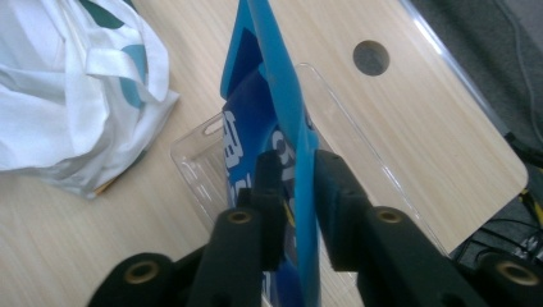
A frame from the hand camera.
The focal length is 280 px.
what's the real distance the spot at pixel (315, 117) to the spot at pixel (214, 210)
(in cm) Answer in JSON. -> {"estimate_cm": 16.1}
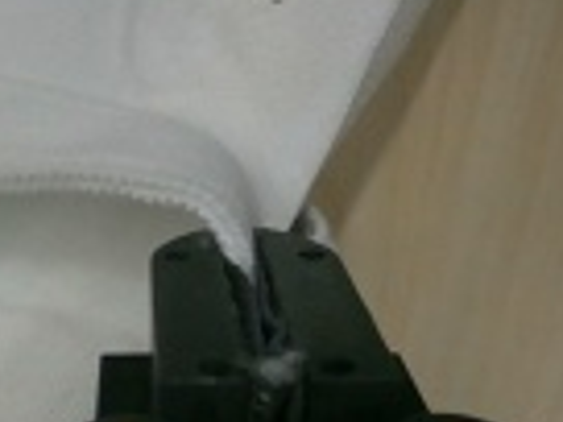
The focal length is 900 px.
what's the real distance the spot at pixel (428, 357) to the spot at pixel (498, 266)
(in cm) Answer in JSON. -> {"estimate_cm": 2.1}
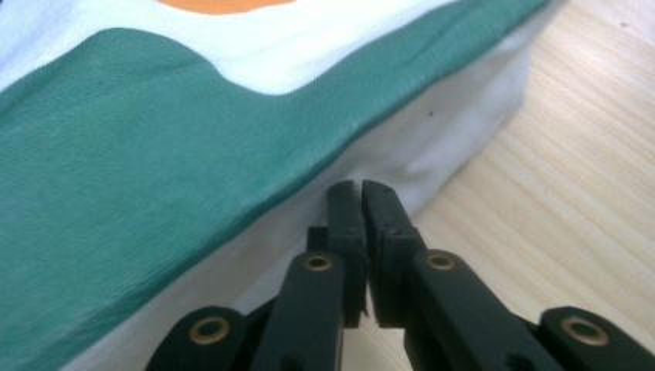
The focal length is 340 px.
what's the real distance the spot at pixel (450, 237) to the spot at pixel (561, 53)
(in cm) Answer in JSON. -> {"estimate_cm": 11.6}
